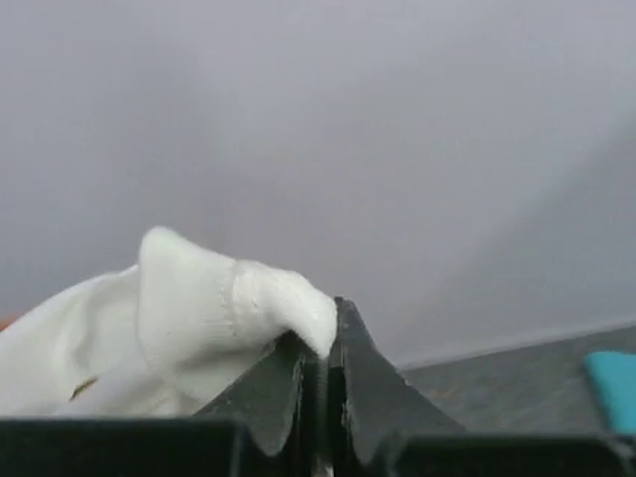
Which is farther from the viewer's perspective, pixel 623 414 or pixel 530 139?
pixel 623 414

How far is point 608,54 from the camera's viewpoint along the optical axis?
1.841ft

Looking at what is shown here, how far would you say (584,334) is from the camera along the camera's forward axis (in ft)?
3.006

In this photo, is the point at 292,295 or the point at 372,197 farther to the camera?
the point at 372,197

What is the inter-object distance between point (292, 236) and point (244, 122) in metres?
0.144

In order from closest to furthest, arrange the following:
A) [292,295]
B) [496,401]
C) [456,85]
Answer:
1. [292,295]
2. [456,85]
3. [496,401]

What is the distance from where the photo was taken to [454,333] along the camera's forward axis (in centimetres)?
81.2

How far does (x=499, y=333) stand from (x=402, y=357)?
0.159 m

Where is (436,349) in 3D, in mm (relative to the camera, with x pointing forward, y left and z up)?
(825, -167, -156)

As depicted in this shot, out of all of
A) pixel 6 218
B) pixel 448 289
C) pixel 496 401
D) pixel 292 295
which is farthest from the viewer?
pixel 496 401

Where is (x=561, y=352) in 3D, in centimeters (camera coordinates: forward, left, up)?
(88.0, -36.9, -17.3)

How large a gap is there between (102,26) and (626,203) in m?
0.643

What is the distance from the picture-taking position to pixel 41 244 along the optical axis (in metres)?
0.504

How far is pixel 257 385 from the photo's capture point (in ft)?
0.292

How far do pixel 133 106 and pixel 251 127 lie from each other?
0.096 m

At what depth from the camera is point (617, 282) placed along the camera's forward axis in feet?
2.842

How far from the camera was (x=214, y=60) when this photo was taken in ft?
1.452

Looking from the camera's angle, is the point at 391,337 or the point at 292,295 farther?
the point at 391,337

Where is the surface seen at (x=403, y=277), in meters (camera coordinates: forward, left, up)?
(0.692, -0.101, -0.046)

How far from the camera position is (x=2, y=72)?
401 mm

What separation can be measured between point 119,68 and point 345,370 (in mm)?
388

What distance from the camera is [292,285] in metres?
0.124

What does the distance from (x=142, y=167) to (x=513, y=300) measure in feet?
1.772
